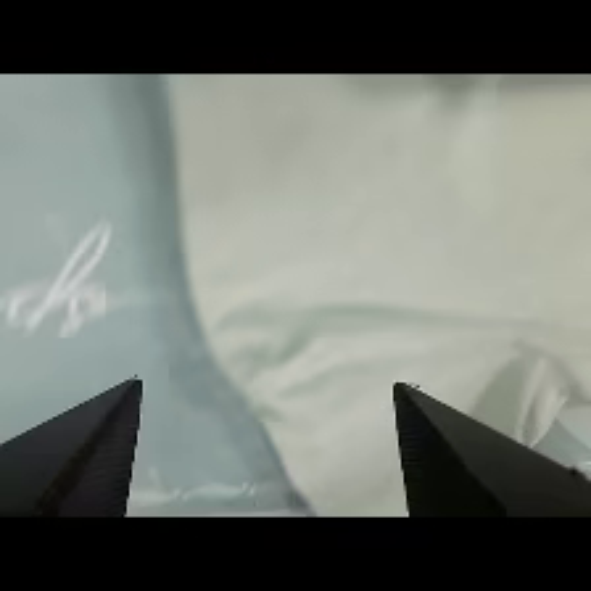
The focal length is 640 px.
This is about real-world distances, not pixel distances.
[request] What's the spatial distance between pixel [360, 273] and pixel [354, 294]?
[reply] around 0.010 metres
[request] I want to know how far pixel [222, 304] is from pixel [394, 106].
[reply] around 0.093 metres
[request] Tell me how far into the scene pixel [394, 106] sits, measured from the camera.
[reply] around 0.211 metres
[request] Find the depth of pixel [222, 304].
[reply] around 0.238 metres
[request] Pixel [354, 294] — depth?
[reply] around 0.252 metres
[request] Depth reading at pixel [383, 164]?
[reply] around 0.221 metres
